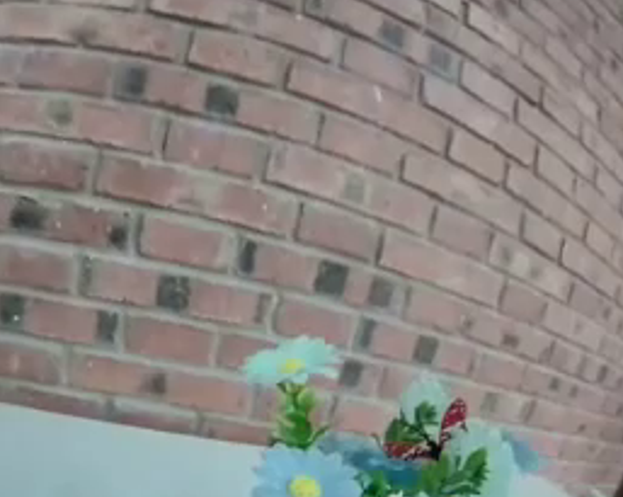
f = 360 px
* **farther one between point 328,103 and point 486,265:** point 486,265
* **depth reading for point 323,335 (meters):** 0.482
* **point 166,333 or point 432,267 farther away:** point 432,267
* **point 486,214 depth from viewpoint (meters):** 0.587
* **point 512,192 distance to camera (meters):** 0.609
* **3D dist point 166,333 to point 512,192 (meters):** 0.565
